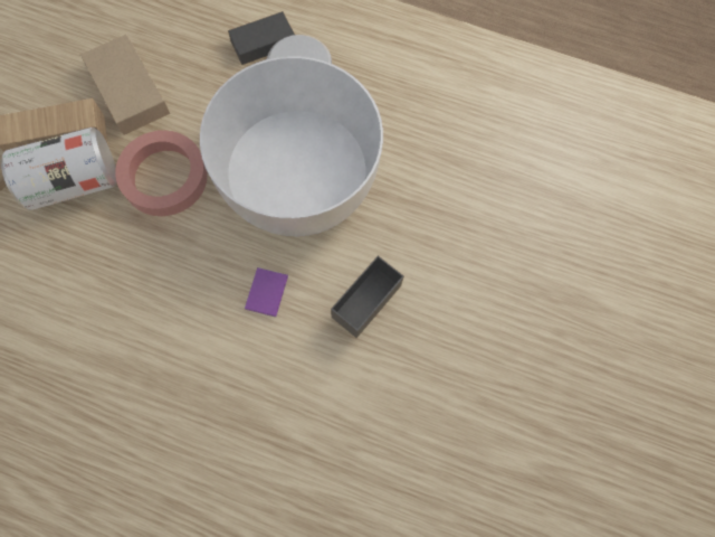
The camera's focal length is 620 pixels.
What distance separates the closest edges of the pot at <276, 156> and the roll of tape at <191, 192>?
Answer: About 18 mm.
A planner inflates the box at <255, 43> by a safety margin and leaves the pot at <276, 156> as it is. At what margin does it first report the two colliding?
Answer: About 82 mm.
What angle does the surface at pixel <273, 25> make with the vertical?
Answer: About 90°.
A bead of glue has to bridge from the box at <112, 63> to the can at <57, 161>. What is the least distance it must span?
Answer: About 24 mm.
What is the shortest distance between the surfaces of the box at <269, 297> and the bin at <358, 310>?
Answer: About 63 mm.
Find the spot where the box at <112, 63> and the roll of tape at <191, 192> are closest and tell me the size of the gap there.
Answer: About 27 mm.
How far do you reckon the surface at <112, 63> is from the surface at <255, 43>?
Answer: About 188 mm.
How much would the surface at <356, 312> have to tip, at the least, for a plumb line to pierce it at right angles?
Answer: About 0°.
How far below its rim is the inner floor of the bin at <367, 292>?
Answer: About 40 mm.
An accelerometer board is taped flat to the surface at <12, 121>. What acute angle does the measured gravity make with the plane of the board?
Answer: About 90°.
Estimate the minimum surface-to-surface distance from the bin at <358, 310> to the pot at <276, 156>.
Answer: About 60 mm.
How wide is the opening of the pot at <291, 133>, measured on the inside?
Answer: About 204 mm.
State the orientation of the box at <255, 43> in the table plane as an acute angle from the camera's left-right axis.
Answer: About 25°.
